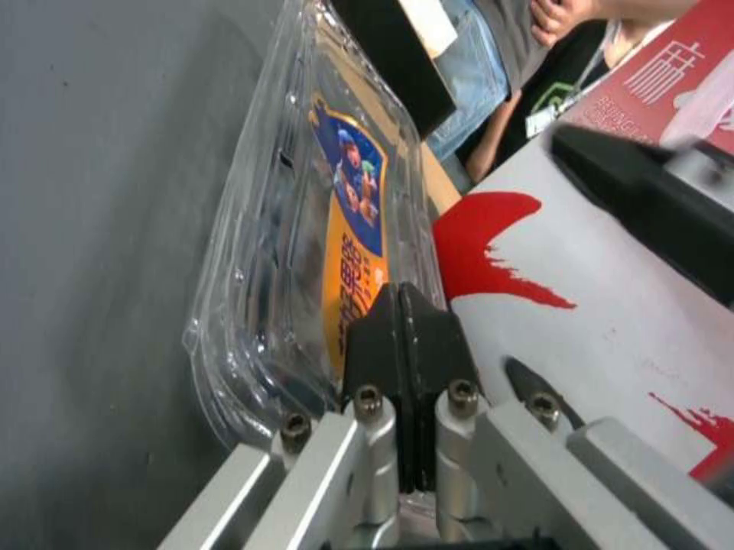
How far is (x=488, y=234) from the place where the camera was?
12.38 inches

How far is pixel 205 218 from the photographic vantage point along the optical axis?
13.5 centimetres

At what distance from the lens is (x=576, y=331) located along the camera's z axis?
24.7 cm

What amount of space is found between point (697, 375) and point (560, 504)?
0.661 ft

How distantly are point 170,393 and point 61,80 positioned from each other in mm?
79

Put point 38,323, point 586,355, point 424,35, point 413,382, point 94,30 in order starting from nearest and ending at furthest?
point 38,323 < point 413,382 < point 94,30 < point 586,355 < point 424,35

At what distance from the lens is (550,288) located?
26.6cm

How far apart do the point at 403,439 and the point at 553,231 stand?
227 mm

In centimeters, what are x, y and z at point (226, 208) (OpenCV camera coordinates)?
(-5.4, -2.1, 14.7)

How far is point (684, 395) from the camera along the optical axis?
20.3 centimetres

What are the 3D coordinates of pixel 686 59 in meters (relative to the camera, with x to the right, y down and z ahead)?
(0.227, -0.116, 0.260)

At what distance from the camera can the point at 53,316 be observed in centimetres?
8.3

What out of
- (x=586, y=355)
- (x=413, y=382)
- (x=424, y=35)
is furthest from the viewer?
(x=424, y=35)

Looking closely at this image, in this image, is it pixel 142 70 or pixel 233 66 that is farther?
pixel 233 66

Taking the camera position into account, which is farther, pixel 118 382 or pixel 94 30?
pixel 94 30

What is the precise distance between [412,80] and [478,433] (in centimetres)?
45.4

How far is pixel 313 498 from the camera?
0.070m

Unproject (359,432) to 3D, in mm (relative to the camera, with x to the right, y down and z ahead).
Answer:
(-1, 27, 87)

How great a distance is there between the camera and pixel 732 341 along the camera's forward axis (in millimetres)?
195

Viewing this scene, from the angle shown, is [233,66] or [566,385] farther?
[566,385]

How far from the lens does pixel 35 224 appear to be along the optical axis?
0.287ft

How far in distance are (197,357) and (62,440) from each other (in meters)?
0.039

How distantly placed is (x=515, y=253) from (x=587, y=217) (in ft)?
0.172
